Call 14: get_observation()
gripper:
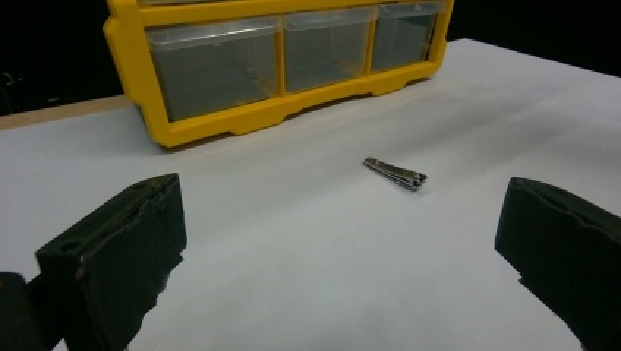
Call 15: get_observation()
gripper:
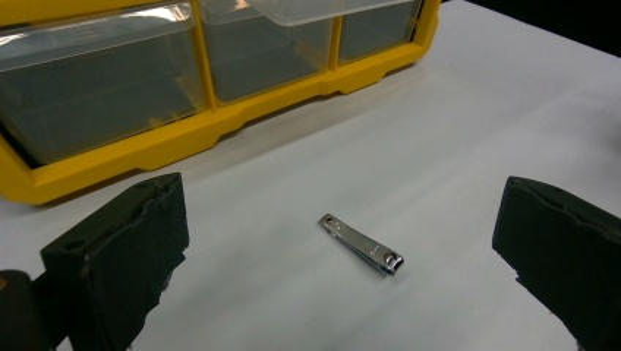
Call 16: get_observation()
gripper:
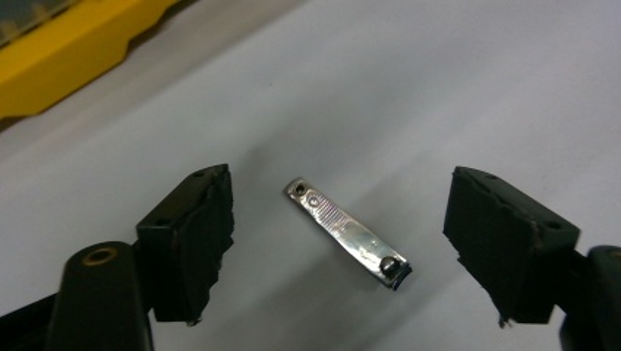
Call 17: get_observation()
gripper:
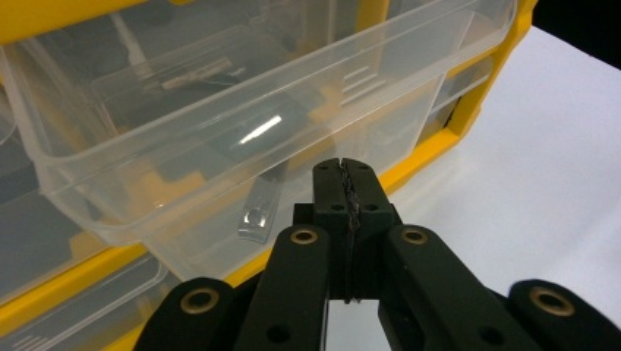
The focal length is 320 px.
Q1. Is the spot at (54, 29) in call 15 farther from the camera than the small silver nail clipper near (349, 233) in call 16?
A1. Yes.

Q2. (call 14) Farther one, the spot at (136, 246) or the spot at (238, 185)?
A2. The spot at (238, 185).

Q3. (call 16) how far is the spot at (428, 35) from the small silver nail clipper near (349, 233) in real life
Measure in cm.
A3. Approx. 10.5 cm.

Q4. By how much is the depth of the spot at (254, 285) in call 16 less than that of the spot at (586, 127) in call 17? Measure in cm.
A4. 19.7 cm.

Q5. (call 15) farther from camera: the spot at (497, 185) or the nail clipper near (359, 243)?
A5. The spot at (497, 185).

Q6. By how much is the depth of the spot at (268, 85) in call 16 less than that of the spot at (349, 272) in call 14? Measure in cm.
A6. 4.3 cm.

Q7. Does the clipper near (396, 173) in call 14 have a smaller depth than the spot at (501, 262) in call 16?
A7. No.

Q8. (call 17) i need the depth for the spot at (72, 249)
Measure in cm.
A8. Approx. 11.9 cm.

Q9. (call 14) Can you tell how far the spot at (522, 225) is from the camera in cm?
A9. Approx. 8.0 cm.

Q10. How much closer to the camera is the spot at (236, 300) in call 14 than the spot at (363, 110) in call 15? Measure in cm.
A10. 12.3 cm.

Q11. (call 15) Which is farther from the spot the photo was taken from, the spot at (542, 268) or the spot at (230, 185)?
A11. The spot at (230, 185).

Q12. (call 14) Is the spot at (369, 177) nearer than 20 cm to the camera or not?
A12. No.

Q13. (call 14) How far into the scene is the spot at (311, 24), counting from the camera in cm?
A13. Approx. 30.5 cm.

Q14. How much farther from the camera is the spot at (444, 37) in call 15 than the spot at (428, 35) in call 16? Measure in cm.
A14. 27.4 cm.

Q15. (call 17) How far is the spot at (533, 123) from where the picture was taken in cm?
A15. Approx. 32.7 cm.

